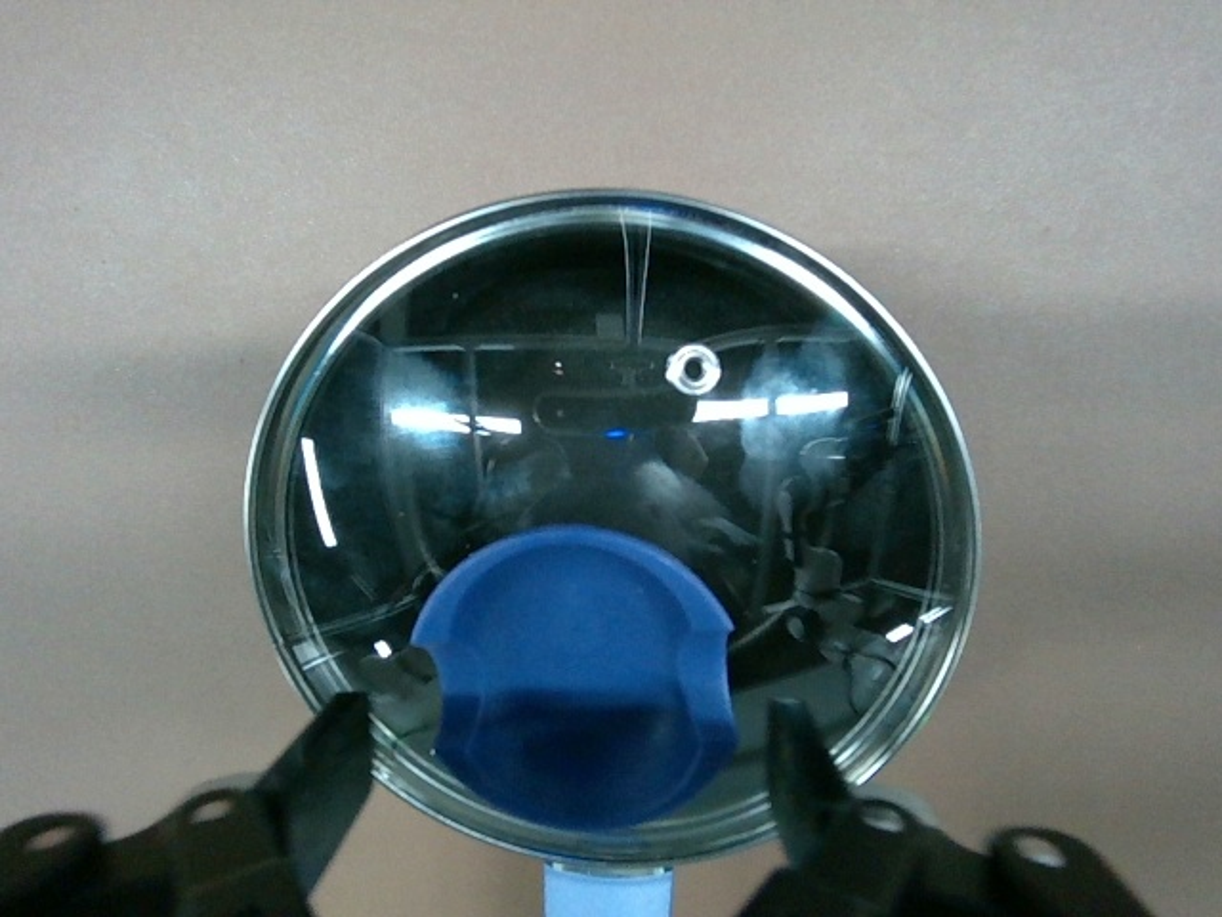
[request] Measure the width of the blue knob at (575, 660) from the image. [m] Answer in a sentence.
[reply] The real width of the blue knob at (575, 660) is roughly 0.052 m.
